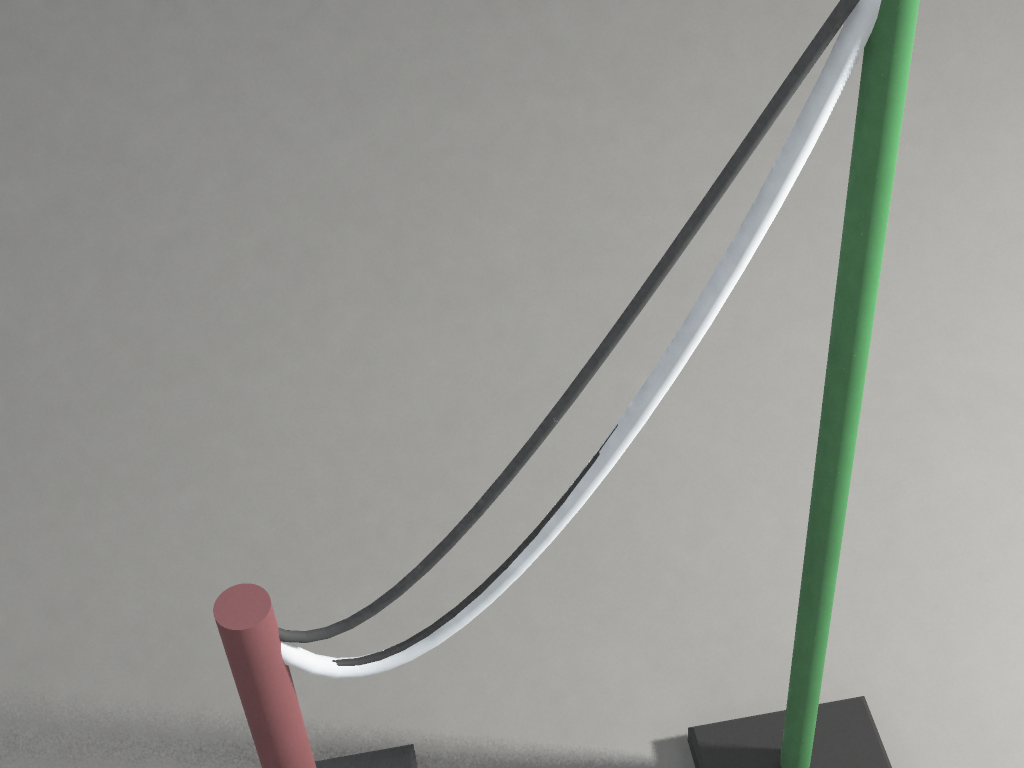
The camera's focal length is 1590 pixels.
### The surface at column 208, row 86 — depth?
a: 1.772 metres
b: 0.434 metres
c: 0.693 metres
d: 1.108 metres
d: 1.108 metres

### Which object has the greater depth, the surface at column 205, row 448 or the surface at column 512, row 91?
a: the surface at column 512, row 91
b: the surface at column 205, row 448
a: the surface at column 512, row 91

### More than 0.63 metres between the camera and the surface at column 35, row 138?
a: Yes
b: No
a: Yes

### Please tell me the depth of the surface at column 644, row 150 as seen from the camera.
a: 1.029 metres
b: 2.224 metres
a: 1.029 metres

